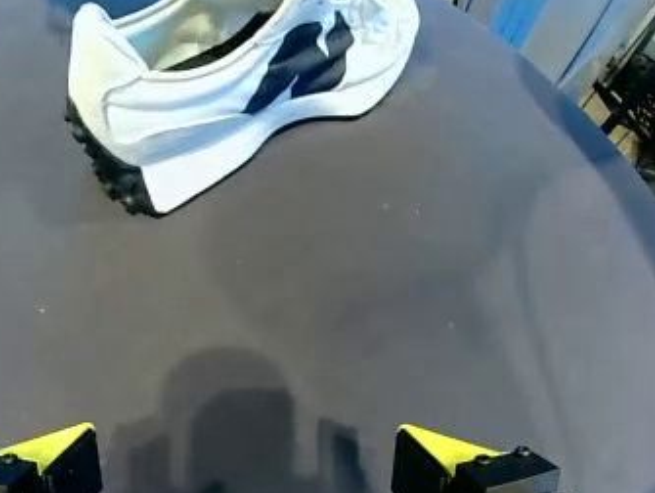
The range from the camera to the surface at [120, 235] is 0.225 m.
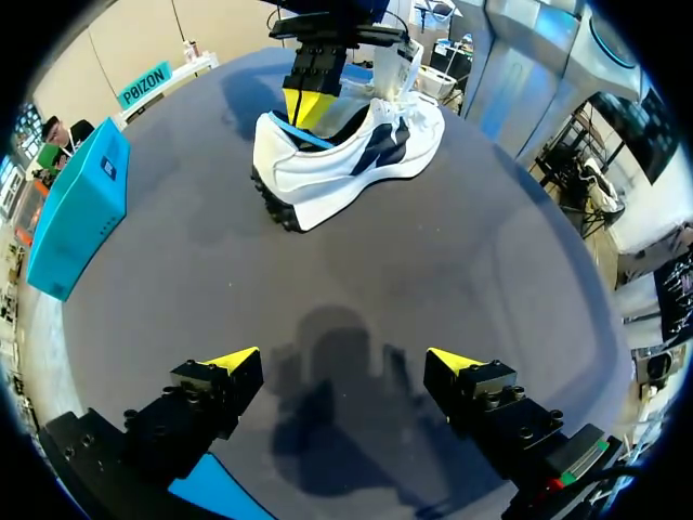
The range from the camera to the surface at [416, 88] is 1.631 m.
